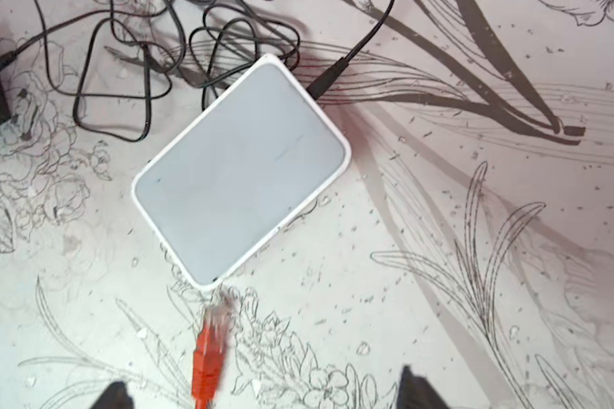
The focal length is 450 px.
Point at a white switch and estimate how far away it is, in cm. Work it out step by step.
Pixel: (240, 167)
Edge pixels: (160, 240), (317, 104)
Apparent size = √((317 − 160)² + (240 − 104)²) = 208 px
True size ≈ 10.4 cm
Depth = focal length × true size ÷ apparent size = 450 × 10.4 ÷ 208 = 22.5 cm
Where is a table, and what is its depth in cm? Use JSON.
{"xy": [536, 313], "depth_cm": 20.9}
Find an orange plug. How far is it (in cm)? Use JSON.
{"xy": [213, 338], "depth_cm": 23.3}
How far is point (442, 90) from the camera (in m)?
0.24
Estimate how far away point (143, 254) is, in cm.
26.3
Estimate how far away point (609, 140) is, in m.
0.22
